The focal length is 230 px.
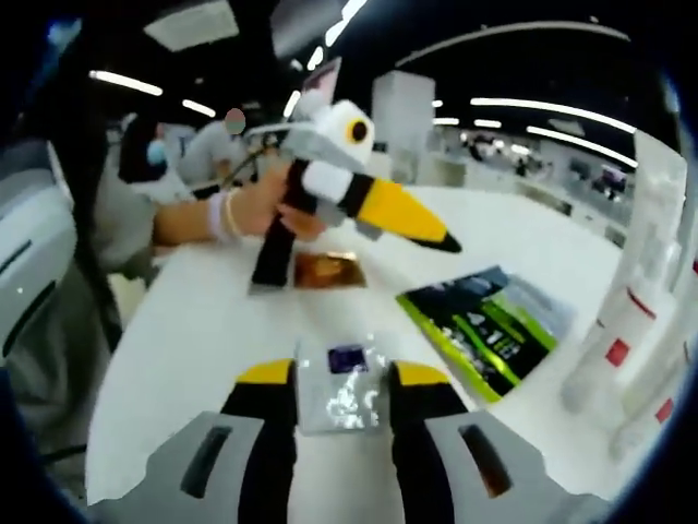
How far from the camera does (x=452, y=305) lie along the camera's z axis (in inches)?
6.78

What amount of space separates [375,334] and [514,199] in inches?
32.87

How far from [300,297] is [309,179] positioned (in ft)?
0.317

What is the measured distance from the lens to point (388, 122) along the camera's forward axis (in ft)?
12.250

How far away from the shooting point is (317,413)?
0.324 feet

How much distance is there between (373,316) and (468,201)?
496 millimetres

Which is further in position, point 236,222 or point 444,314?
point 236,222

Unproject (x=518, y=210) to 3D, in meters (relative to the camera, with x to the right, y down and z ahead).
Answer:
(0.489, -0.147, 0.513)

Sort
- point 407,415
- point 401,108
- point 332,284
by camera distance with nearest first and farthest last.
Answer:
point 407,415, point 332,284, point 401,108

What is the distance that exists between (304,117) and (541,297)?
27.8 cm

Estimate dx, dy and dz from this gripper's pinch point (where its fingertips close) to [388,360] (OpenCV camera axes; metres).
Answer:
(0.015, 0.004, 0.002)

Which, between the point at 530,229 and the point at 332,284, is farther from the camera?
the point at 530,229

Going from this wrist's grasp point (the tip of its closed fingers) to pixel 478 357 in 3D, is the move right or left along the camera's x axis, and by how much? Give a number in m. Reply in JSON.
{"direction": "right", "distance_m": 0.074}

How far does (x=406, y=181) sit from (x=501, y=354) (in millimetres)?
3407

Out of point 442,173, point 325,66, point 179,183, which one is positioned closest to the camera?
point 325,66

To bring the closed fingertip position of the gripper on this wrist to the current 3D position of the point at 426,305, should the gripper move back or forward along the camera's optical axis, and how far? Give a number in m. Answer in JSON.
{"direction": "forward", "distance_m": 0.047}

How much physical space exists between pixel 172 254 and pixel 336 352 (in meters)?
0.255

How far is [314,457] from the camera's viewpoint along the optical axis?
0.076 metres

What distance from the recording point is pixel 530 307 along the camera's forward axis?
16.3 centimetres

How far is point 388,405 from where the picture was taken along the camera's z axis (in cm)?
10.2

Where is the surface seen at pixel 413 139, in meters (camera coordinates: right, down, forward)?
(1.275, -2.302, 3.795)

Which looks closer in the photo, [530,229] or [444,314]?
[444,314]

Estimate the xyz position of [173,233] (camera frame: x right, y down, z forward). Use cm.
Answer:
(-24.5, -4.1, 26.4)

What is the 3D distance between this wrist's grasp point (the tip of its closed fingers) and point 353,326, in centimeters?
3.1

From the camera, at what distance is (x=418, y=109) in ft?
11.598

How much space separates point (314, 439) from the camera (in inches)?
3.36

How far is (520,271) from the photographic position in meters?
0.223
